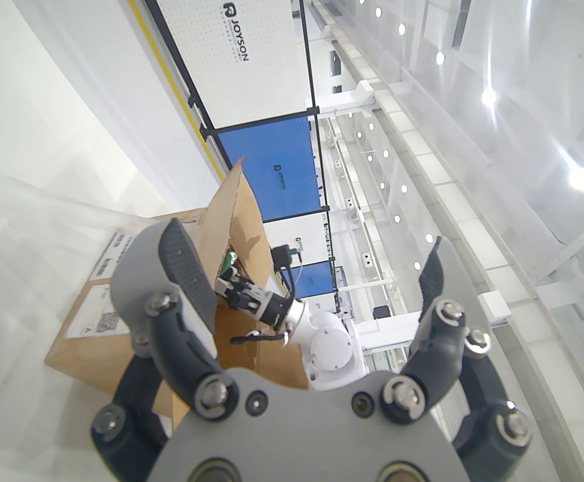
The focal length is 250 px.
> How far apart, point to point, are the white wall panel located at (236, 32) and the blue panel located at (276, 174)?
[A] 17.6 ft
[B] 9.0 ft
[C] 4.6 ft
C
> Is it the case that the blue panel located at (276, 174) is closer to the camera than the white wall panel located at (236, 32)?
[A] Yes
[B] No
B
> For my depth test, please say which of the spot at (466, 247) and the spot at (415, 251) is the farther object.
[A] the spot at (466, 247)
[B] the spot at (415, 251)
B
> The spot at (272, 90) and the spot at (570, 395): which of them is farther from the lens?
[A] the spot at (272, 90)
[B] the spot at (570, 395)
B
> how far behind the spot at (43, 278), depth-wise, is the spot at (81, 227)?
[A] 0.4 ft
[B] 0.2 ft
B
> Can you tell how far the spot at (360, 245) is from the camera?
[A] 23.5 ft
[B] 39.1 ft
A
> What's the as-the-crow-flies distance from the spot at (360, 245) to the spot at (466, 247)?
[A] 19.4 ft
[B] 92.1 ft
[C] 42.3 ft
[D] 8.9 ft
D
